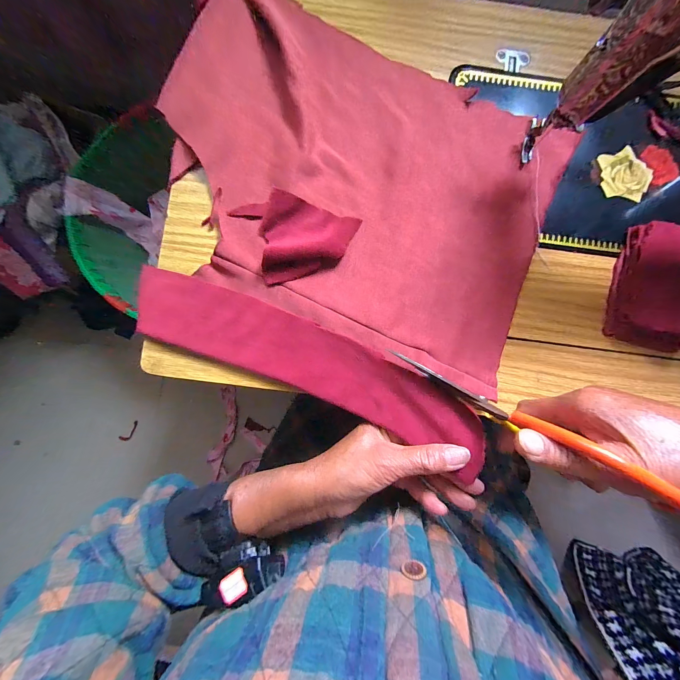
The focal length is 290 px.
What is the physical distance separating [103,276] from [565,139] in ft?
2.583

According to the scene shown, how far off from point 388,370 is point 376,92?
269 millimetres

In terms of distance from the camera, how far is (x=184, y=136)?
0.863 ft

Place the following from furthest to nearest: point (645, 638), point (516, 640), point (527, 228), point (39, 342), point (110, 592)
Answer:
1. point (39, 342)
2. point (645, 638)
3. point (527, 228)
4. point (110, 592)
5. point (516, 640)

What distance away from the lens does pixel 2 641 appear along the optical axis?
17.5cm

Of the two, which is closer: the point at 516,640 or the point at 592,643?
the point at 516,640

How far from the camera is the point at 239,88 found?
10.67 inches

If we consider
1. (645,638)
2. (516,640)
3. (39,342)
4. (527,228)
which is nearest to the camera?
(516,640)

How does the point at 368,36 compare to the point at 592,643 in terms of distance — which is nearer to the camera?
the point at 368,36

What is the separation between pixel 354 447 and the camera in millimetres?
247

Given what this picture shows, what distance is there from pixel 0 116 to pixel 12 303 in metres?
0.610

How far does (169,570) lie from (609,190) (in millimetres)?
536

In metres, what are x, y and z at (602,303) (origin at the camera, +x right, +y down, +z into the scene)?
(0.257, -0.036, 0.283)

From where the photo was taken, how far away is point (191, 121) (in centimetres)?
26.3

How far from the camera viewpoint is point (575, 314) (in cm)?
28.2

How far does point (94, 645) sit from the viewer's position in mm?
175

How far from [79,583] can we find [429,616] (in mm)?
249

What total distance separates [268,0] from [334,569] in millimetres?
484

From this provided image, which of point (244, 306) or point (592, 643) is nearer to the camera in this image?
point (244, 306)

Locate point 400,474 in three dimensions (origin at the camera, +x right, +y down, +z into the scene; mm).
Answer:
(48, 107, 231)

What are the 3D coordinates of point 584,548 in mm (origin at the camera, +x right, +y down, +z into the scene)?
(792, 676, 936)

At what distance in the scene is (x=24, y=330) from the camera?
1025 mm

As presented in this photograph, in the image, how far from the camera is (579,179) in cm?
28.9
